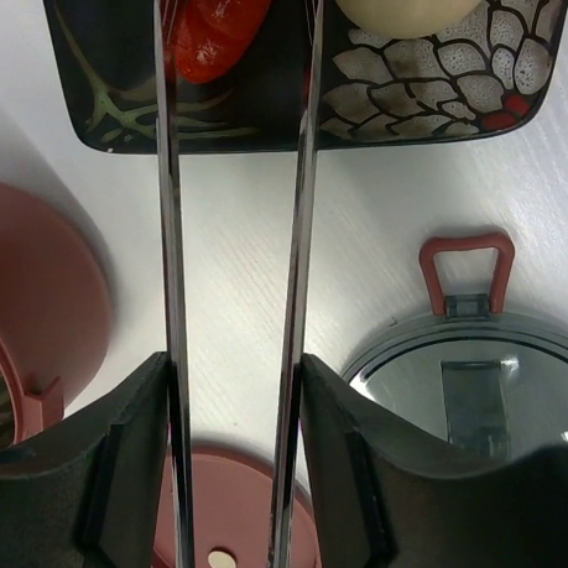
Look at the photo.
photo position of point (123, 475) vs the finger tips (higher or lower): lower
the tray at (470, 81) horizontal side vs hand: right
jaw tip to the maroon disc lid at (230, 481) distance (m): 0.192
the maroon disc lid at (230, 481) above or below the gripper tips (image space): below
